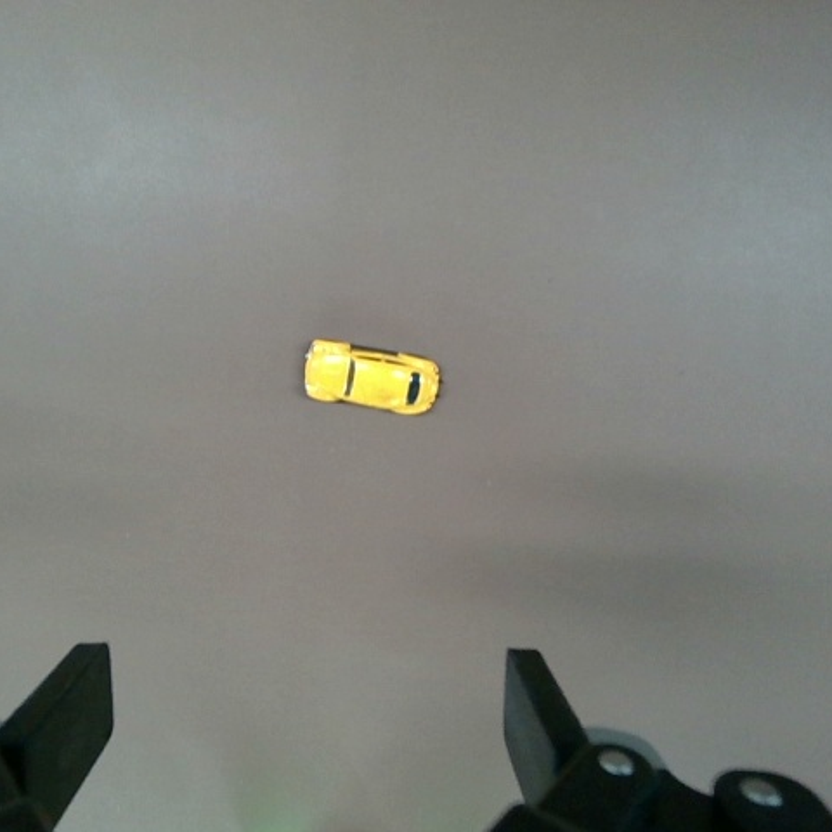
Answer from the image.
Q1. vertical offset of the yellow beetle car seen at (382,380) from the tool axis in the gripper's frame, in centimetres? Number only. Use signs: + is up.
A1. 4.8

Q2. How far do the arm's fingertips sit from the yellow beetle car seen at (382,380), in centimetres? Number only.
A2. 36.2

